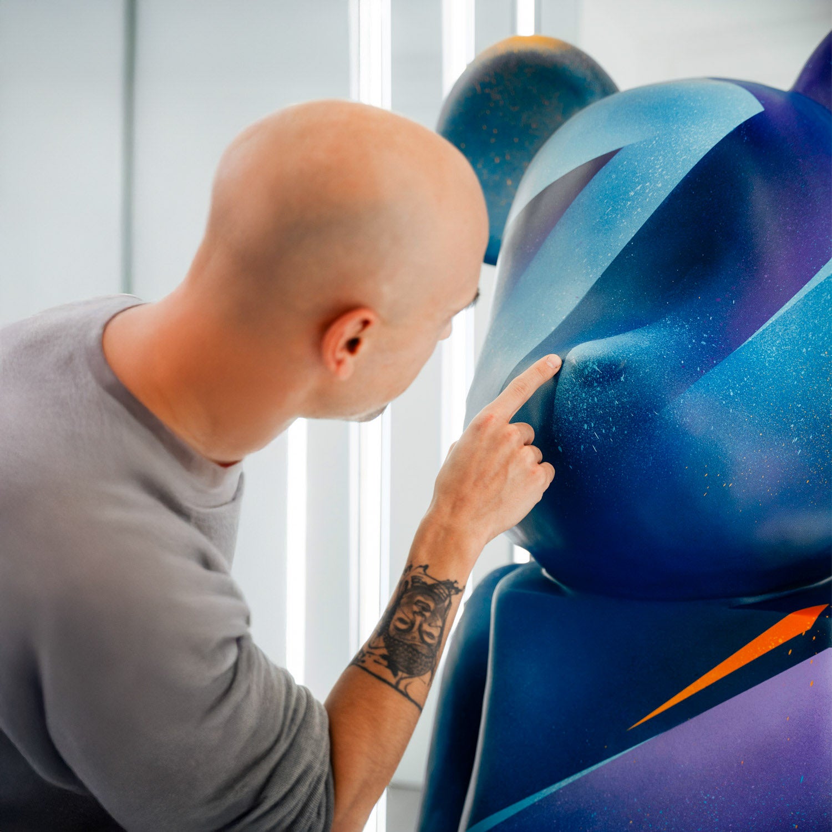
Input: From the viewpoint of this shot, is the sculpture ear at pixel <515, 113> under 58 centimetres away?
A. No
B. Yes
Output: A. No
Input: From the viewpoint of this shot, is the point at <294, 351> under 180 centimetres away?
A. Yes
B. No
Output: A. Yes
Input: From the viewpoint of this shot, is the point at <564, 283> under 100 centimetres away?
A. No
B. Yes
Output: B. Yes
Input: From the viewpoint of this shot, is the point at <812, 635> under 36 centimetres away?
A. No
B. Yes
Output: A. No
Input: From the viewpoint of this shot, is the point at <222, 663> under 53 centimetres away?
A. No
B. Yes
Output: A. No
